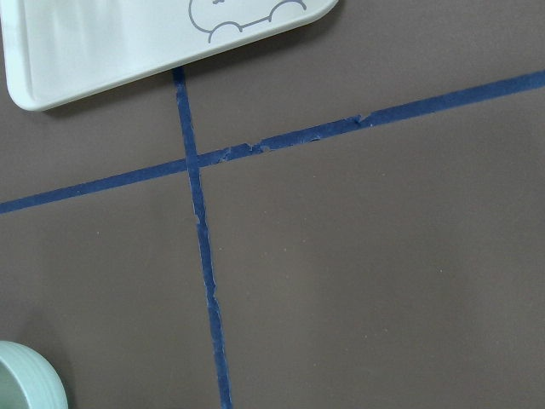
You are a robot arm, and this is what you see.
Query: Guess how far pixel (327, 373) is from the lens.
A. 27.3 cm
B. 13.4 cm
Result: A
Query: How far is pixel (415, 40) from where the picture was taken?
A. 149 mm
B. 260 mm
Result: B
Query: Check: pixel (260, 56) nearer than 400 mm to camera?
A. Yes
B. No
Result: A
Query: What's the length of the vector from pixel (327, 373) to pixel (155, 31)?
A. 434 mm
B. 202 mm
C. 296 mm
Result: C
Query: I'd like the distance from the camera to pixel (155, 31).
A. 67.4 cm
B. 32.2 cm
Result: B
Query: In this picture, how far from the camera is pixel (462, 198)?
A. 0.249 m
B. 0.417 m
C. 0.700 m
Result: A
